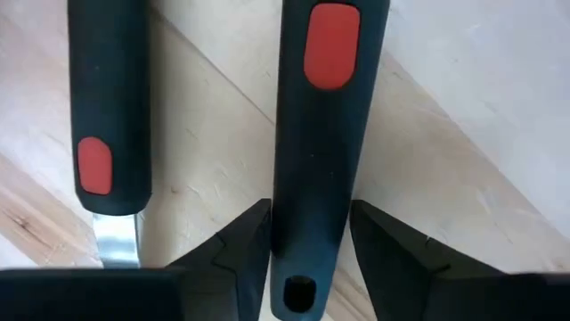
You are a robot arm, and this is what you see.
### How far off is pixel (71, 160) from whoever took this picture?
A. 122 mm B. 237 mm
A

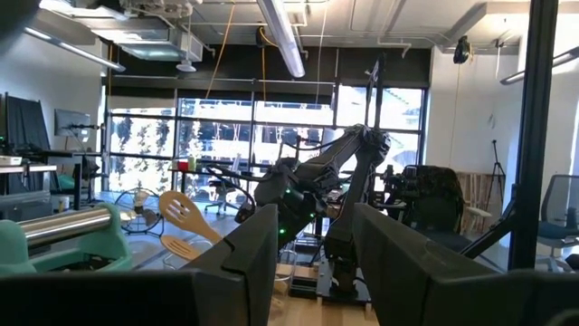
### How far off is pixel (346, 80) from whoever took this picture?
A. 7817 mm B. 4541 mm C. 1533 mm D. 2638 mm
B

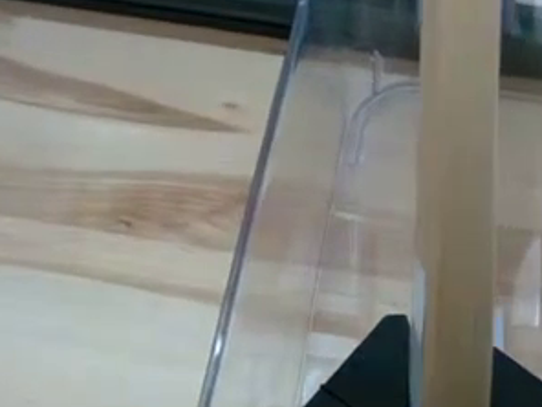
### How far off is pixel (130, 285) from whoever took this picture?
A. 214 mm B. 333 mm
A

